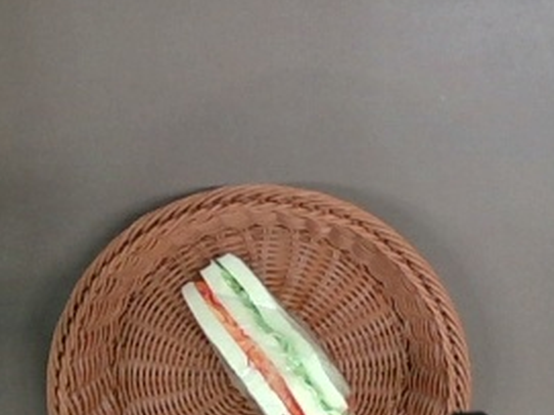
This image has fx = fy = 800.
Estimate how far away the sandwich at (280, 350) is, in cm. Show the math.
Physical span ≈ 5.6 cm
Opposite edges: (237, 385), (306, 330)
Span in pixels = √((306 − 237)² + (385 − 330)²) = 88 px
Distance = focal length × physical span / span in pixels = 800 × 5.6 / 88 = 50.9 cm
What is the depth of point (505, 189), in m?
0.596
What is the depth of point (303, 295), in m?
0.580
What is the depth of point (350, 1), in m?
0.571
